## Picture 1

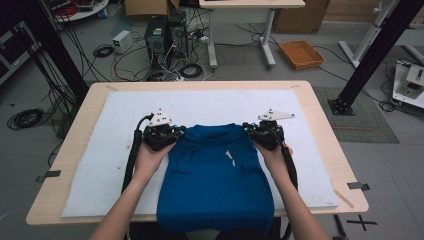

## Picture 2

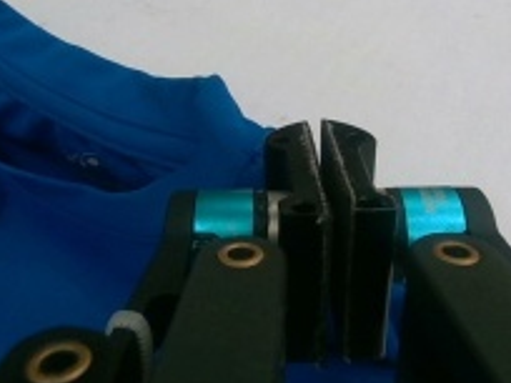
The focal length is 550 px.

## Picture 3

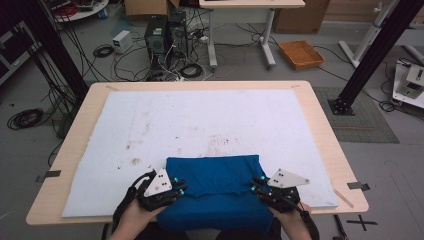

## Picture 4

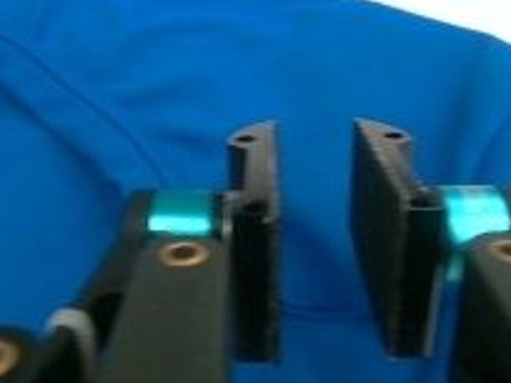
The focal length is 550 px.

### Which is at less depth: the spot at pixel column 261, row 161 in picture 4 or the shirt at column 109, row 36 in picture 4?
The spot at pixel column 261, row 161 in picture 4

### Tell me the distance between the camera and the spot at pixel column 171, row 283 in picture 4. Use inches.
2.6 inches

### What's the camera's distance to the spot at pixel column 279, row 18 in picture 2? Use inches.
12.5 inches

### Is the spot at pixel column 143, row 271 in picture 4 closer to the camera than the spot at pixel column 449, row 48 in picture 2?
Yes

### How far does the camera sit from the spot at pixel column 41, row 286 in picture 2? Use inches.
8.1 inches

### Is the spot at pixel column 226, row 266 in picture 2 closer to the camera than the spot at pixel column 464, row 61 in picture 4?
Yes

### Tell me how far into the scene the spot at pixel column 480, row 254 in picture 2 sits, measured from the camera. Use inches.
2.8 inches

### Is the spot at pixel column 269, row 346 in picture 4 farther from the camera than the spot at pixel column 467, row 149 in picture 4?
No

